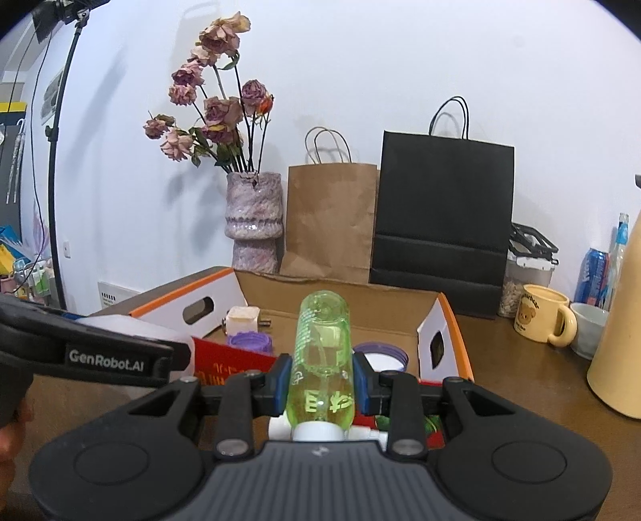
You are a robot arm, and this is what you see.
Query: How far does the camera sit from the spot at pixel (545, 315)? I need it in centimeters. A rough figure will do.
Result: Around 39 cm.
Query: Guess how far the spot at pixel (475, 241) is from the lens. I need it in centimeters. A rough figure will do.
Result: Around 48 cm.
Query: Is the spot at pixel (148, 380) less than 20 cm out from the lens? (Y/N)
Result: Y.
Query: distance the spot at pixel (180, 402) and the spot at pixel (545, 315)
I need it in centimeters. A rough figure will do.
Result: Around 52 cm.
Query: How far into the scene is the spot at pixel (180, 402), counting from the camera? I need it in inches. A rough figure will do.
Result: Around 3 in.
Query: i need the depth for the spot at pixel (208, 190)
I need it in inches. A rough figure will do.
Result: Around 30 in.
